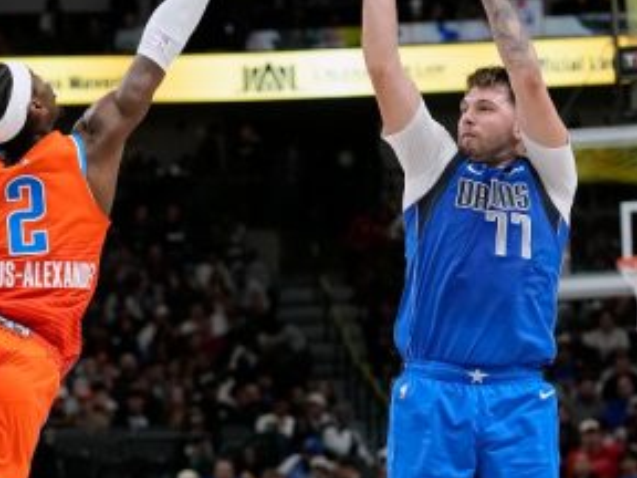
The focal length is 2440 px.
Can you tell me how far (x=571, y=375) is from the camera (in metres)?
26.4

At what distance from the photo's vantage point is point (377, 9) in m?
7.76

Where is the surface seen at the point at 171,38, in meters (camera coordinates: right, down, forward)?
(-0.47, -0.64, 7.80)

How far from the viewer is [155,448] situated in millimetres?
23841

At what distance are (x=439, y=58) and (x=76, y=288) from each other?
83.6 ft

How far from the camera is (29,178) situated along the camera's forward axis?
7.60 metres

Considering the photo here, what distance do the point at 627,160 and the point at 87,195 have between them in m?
9.67

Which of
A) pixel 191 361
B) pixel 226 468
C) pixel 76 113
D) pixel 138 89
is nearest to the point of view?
pixel 138 89

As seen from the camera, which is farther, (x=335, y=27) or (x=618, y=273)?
(x=335, y=27)

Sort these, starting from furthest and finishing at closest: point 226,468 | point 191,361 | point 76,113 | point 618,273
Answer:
point 76,113 → point 191,361 → point 226,468 → point 618,273

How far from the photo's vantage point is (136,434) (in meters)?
24.0

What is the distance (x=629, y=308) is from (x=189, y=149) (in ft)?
37.4

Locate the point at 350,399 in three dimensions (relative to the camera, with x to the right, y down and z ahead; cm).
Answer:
(39, 197, 2990)

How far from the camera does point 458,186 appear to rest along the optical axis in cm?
777

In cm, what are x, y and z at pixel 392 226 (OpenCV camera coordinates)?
(98, -16, 3212)

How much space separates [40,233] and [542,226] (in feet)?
5.22

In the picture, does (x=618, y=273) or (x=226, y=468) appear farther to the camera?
(x=226, y=468)

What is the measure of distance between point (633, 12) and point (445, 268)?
989 cm

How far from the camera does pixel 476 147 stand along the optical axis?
7797 mm

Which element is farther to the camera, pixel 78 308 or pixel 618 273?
pixel 618 273

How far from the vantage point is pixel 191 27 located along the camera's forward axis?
7.91m

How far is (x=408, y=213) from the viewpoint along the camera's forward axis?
25.8ft

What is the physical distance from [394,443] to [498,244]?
71 cm
